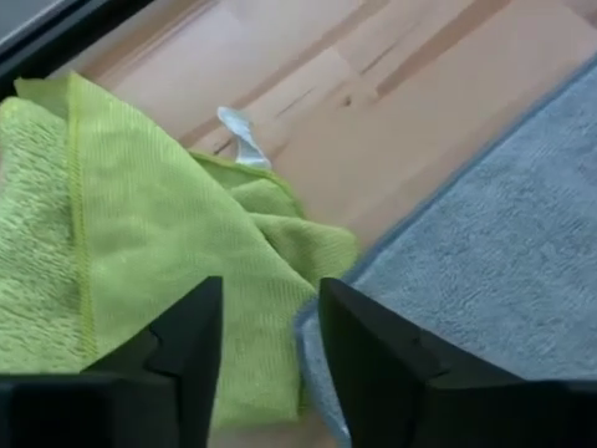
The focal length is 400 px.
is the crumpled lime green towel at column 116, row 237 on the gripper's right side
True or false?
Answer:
False
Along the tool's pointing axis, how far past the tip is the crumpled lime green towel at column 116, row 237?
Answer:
3.0 in
